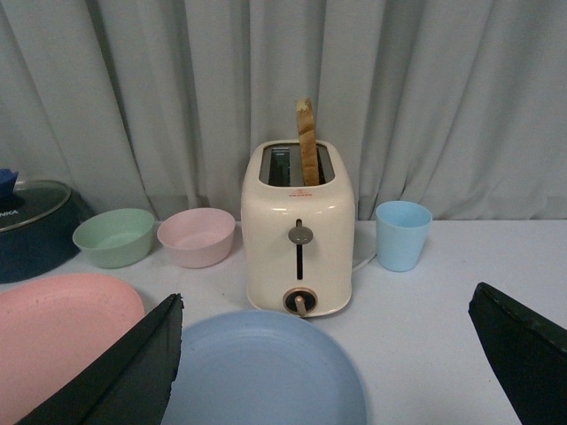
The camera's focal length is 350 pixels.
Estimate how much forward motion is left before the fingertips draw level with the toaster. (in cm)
22.2 cm
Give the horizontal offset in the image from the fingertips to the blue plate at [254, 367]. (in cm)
left: 3.9 cm
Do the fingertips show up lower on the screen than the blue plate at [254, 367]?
no
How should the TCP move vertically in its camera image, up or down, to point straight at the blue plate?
down
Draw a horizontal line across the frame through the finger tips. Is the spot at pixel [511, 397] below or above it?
below
